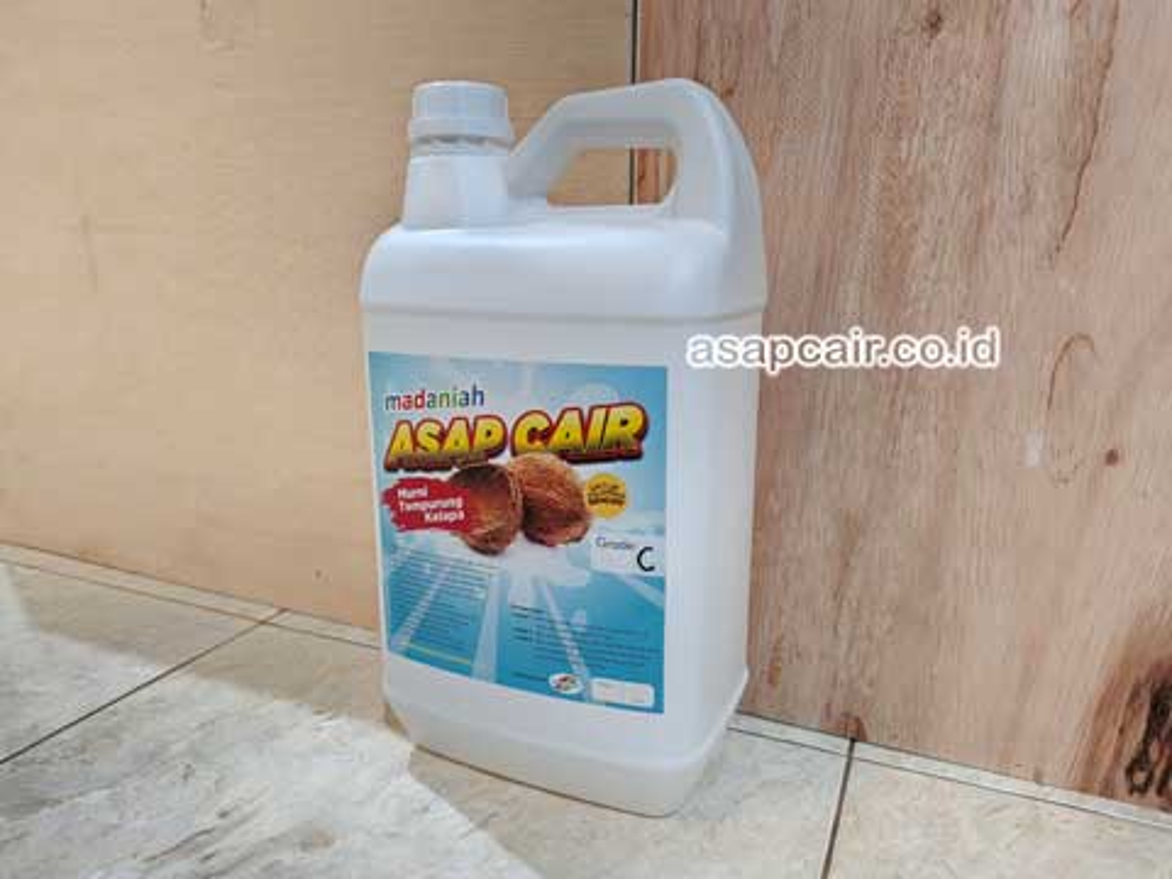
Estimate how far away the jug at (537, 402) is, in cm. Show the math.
Opposite edges: (578, 91), (578, 798)
True size: about 34.5 cm
Size in the image = 798 - 91 = 707 px
Focal length: about 780 px
Distance from the camera = focal length * true size / size in the image = 780 * 34.5 / 707 = 38.1 cm
